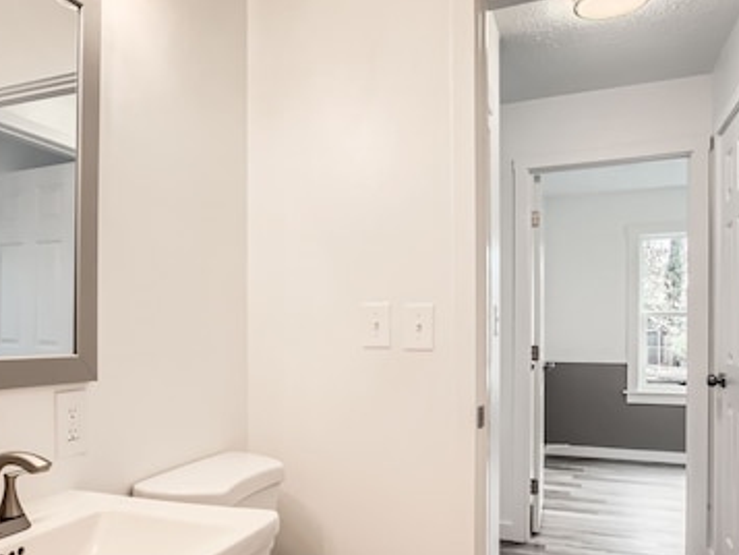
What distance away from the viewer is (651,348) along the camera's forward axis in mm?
6203

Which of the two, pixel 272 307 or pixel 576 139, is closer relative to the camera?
pixel 272 307

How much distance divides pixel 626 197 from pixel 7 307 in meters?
5.98

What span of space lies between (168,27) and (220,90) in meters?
0.25

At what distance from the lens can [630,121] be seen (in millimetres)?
3673

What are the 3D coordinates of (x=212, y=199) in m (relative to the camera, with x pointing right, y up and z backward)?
(-0.45, 0.22, -1.82)

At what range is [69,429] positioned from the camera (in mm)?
1245

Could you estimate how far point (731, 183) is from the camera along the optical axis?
3.11 m

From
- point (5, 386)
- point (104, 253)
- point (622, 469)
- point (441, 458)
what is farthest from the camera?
point (622, 469)

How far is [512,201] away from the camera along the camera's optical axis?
374 cm

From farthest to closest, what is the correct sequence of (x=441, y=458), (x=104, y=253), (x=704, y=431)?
1. (x=704, y=431)
2. (x=441, y=458)
3. (x=104, y=253)

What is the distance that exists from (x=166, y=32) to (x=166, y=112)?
20cm

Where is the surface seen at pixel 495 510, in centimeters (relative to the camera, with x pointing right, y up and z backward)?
(52, -99, -277)

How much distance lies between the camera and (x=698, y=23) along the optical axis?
3038 millimetres

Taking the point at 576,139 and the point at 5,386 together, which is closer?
the point at 5,386

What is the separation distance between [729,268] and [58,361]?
286 cm

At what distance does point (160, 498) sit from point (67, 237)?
61cm

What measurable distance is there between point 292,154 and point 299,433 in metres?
0.84

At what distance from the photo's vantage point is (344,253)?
6.20 ft

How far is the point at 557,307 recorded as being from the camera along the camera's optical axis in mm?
6432

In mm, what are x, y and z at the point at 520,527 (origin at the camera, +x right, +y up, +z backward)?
(806, -1368, -3579)

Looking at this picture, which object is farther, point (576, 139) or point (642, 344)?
point (642, 344)

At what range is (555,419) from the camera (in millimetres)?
6248
